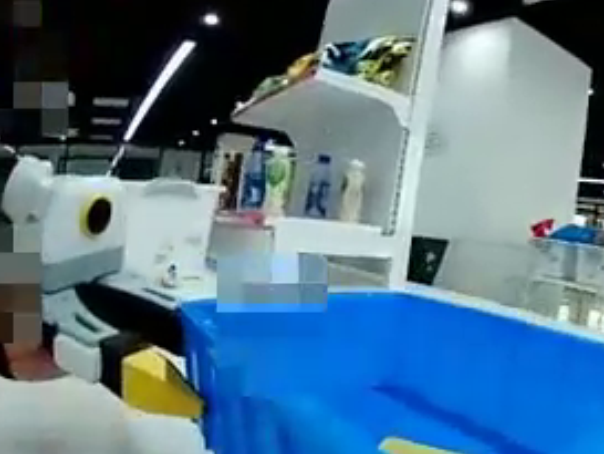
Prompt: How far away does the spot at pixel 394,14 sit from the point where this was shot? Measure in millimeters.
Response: approx. 1372 mm

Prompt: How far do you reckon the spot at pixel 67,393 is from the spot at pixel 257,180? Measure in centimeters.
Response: approx. 98.0 cm

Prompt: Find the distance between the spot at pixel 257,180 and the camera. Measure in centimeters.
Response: approx. 133.2 cm

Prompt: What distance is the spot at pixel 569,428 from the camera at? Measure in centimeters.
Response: approx. 17.7 cm

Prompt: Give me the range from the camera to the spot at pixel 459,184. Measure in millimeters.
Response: approx. 2842 mm

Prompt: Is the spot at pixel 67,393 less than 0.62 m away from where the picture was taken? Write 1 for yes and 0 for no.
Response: 1

